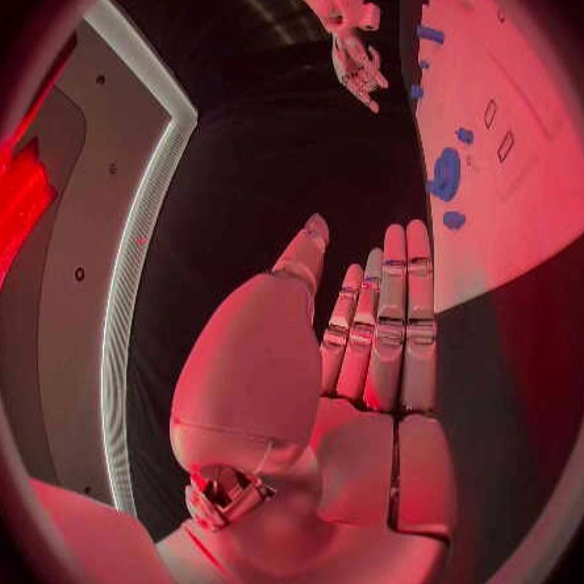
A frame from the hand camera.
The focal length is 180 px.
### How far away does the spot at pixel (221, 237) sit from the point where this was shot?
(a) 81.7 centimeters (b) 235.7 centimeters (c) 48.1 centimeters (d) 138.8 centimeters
(a)

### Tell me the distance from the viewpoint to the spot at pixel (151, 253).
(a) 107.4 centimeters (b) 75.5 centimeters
(a)

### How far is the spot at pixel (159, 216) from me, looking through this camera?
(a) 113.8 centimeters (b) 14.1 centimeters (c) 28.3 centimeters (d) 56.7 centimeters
(a)

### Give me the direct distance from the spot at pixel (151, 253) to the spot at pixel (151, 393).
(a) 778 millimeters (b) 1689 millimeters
(a)

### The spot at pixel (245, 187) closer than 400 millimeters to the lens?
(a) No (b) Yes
(a)

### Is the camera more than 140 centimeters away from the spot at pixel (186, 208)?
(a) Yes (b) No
(b)

